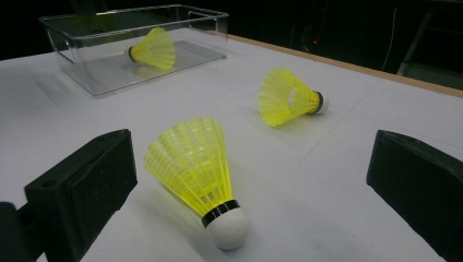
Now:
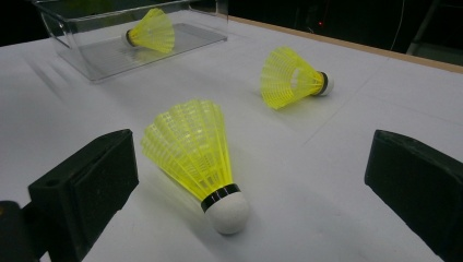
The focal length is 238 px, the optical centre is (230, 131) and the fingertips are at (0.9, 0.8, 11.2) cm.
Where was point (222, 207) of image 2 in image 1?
[223, 223]
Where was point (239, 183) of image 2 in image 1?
[239, 200]
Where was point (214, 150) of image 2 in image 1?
[215, 166]
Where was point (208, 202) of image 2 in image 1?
[209, 218]
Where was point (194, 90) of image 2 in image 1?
[194, 106]
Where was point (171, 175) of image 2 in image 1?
[173, 190]
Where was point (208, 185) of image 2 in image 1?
[208, 200]
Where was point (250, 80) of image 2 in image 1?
[248, 98]
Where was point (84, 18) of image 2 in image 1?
[90, 36]
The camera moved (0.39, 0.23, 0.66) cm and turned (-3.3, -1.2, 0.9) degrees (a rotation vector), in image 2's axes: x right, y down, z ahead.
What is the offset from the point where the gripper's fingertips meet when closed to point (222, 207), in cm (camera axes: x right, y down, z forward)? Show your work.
In image 1: (223, 223)
Lens distortion: small
Corrected for the turn = (223, 223) rotated by (3.3, 1.2, -0.9) degrees = (229, 208)
Disparity in x = 229 - 222 = 7 px, too small to triangulate
Estimated depth ≈ 13.5 cm
Right of the camera = (x - centre x) · depth / focal length = (222 - 230) · 13.5 / 238 = -0.5 cm
Down from the camera = (y - centre y) · depth / focal length = (207 - 131) · 13.5 / 238 = 4.3 cm
From the fingertips = (right, down, depth) - fingertips = (-0.5, 4.3, 13.5) - (0.9, 0.8, 11.2) = (-1.4, 3.5, 2.3) cm
Between the fingers? no
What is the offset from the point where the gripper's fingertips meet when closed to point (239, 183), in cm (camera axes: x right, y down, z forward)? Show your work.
In image 1: (239, 200)
Lens distortion: small
Corrected for the turn = (239, 200) rotated by (3.3, 1.2, -0.9) degrees = (245, 185)
Disparity in x = 245 - 239 = 6 px, too small to triangulate
Estimated depth ≈ 17.9 cm
Right of the camera = (x - centre x) · depth / focal length = (239 - 230) · 17.9 / 238 = 0.7 cm
Down from the camera = (y - centre y) · depth / focal length = (183 - 131) · 17.9 / 238 = 3.9 cm
From the fingertips = (right, down, depth) - fingertips = (0.7, 3.9, 17.9) - (0.9, 0.8, 11.2) = (-0.2, 3.1, 6.7) cm
Between the fingers? no
